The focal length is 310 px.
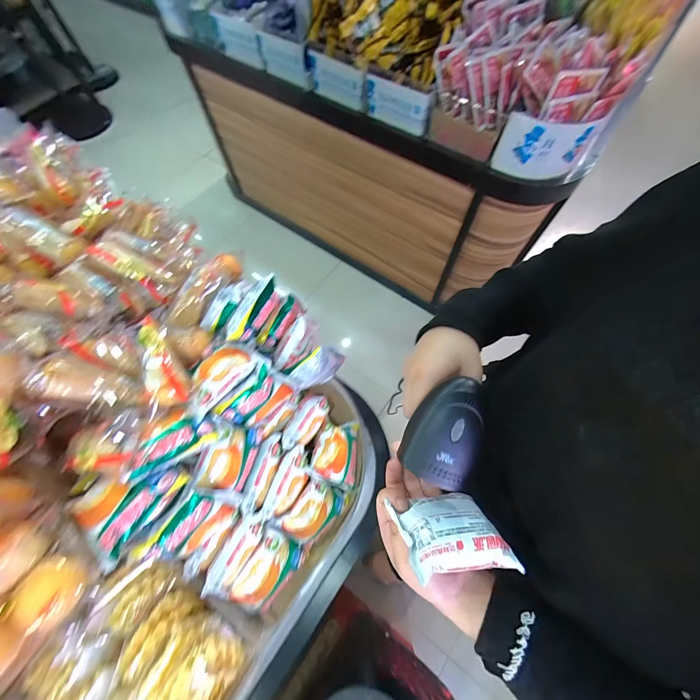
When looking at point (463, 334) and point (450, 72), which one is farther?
point (450, 72)

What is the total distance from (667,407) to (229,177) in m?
2.055

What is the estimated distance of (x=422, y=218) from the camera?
41.74 inches

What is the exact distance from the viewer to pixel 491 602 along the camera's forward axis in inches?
10.80

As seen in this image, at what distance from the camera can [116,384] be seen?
1.079 feet

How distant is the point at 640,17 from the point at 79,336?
4.411ft

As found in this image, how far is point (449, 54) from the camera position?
0.705 meters

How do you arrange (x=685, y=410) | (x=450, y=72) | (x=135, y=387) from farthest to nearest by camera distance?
1. (x=450, y=72)
2. (x=135, y=387)
3. (x=685, y=410)

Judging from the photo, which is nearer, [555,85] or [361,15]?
[555,85]

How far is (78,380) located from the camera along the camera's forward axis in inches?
12.58

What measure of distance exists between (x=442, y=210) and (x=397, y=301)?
0.560m

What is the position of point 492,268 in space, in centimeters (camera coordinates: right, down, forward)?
(51.7, -29.7, 112.3)

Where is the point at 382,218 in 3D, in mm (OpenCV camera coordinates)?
(127, -509, 1200)

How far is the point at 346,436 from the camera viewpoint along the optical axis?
43.7cm

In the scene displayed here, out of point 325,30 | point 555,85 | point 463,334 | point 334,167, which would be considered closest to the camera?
point 463,334

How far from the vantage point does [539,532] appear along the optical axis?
25.8 cm

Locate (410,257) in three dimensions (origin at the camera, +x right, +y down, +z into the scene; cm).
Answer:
(25.4, -38.7, 130.0)

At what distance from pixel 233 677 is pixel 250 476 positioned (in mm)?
217

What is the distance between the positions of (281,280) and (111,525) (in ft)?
7.195

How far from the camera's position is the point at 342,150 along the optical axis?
3.496 ft

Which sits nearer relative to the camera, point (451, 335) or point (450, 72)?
point (451, 335)

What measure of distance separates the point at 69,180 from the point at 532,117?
92.8 centimetres

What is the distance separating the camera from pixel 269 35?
0.941m
